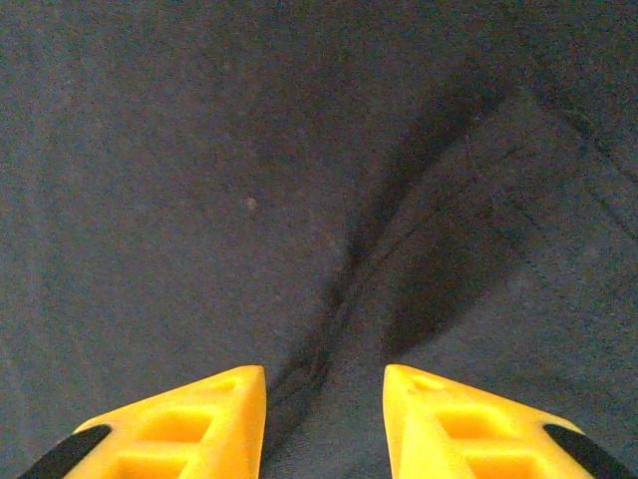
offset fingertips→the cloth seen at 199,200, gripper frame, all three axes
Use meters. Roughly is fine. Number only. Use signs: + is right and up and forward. [-0.04, 0.03, 0.06]
